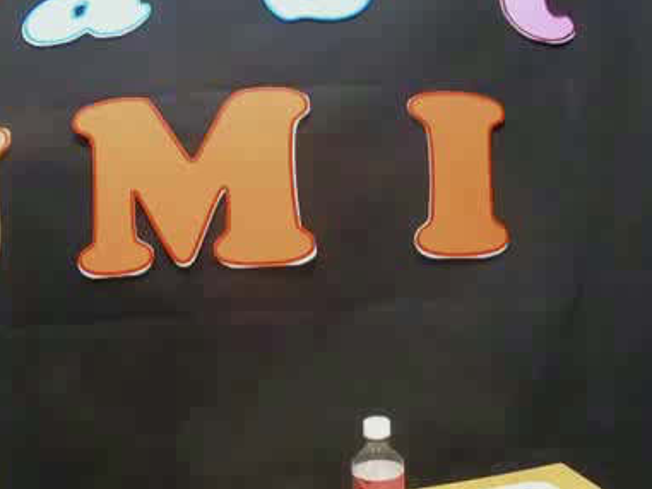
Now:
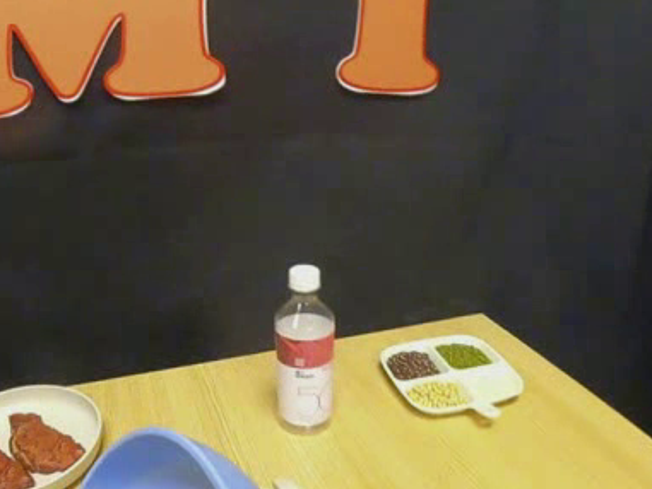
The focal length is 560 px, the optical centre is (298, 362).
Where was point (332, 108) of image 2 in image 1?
[412, 273]
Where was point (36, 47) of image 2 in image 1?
[155, 213]
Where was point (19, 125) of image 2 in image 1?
[141, 282]
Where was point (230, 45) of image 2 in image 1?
[318, 216]
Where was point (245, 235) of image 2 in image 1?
[335, 398]
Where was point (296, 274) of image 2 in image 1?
[370, 424]
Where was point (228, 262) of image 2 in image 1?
[319, 422]
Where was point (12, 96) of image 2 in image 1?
[136, 257]
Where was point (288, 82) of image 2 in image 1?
[370, 249]
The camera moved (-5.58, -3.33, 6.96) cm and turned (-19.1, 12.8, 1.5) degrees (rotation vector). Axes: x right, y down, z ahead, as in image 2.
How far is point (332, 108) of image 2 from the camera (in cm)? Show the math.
In image 1: (412, 273)
Lens distortion: too large to triangulate
Estimated depth ≈ 63.7 cm
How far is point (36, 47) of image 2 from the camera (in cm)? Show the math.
In image 1: (155, 213)
Lens distortion: too large to triangulate
Estimated depth ≈ 48.5 cm
